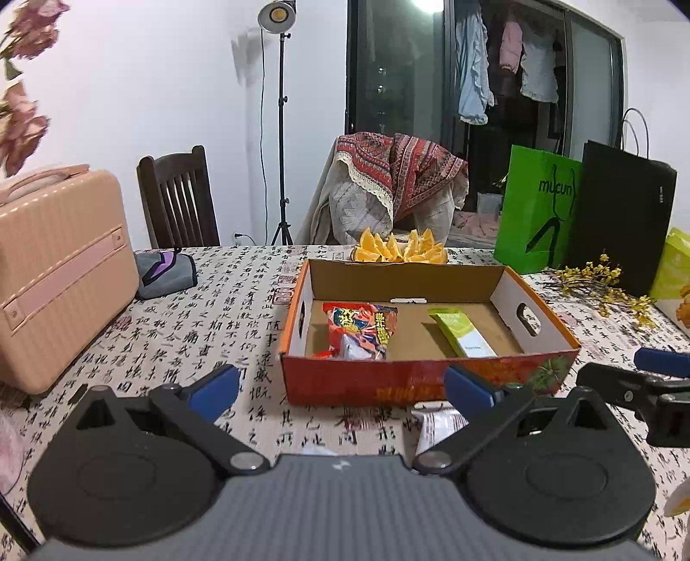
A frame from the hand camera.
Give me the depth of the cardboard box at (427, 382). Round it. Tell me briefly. About 0.3 m from the camera.
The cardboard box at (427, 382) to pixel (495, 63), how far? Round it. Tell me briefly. That's roughly 2.9 m.
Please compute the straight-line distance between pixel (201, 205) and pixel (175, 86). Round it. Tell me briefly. About 0.5 m apart.
